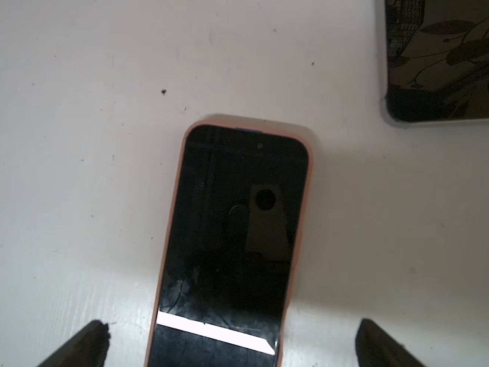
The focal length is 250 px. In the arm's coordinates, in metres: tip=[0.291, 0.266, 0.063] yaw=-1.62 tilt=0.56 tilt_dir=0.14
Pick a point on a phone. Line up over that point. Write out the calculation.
Phone: at (232, 245)
Spot straight below the gripper: (237, 296)
Gap right in the image ~ -0.003 m
Gap up in the image ~ 0.027 m
Image right, in the arm's axes = (cos(yaw), sin(yaw)) = (cos(-1.62), sin(-1.62)) = (-0.049, -0.999)
Image up, in the arm's axes = (-sin(yaw), cos(yaw)) = (0.999, -0.049)
Move = gap right * image right + gap up * image up = -0.003 * (-0.049, -0.999) + 0.027 * (0.999, -0.049) = (0.027, 0.002) m
Goal = tip + move = (0.291, 0.266) + (0.027, 0.002) = (0.318, 0.268) m
Length of the move = sqrt(0.027**2 + 0.002**2) = 0.027 m
Lined up to begin with (within 0.02 m)? 0.027 >= 0.02, so no
